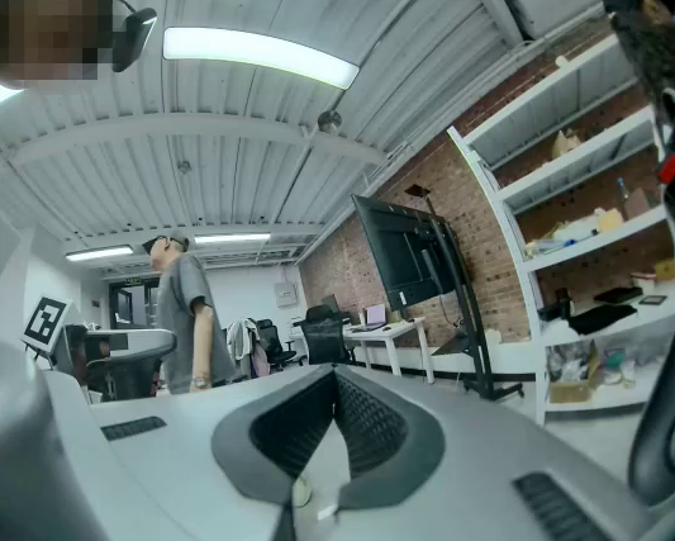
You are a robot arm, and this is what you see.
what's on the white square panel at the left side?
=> a black and white blocky marker
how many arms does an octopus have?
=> an octopus has eight arms.
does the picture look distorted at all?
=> yes, it has a wide fisheye look that makes straight lines bend and tilt.
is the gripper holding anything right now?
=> no, it doesn't seem to be holding anything.
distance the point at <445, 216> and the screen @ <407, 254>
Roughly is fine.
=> 1.1 m
